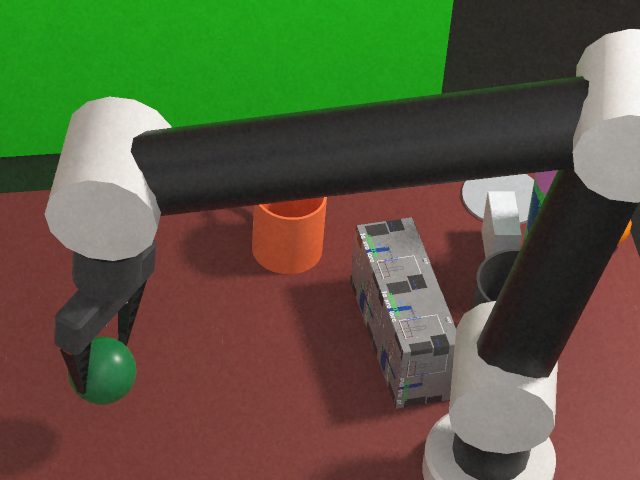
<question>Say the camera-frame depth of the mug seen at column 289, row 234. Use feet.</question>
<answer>7.9 feet</answer>
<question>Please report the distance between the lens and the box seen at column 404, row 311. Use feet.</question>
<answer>7.5 feet</answer>
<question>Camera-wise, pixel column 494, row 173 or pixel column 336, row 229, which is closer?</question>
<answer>pixel column 494, row 173</answer>
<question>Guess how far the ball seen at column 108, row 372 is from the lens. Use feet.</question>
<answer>7.2 feet</answer>
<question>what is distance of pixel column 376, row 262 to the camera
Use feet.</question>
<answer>7.7 feet</answer>
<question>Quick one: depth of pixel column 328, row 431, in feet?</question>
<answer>7.5 feet</answer>
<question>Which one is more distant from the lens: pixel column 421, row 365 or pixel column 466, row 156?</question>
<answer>pixel column 421, row 365</answer>
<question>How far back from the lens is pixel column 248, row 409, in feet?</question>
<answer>7.6 feet</answer>
